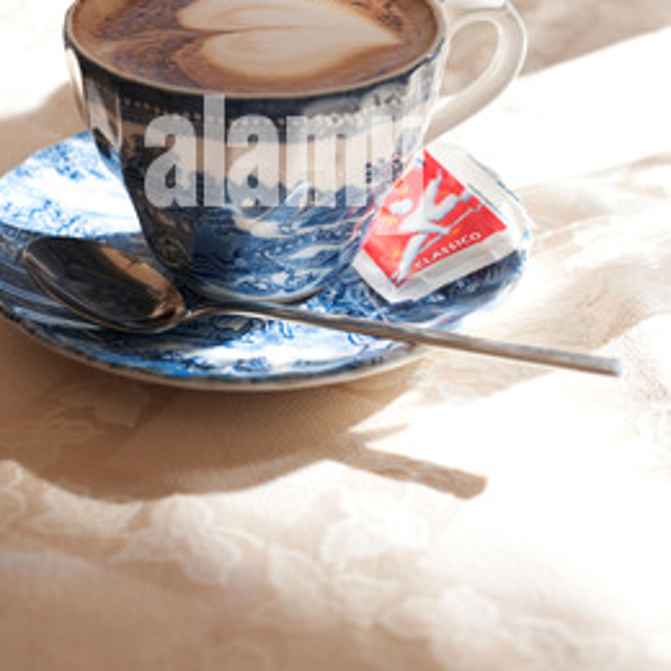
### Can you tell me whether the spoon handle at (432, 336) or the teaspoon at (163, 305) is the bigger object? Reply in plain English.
The teaspoon is the bigger object.

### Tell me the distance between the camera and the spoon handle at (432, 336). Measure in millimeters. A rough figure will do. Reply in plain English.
It's roughly 499 millimeters from the lens.

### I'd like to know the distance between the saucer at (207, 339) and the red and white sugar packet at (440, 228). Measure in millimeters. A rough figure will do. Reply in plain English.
~74 millimeters

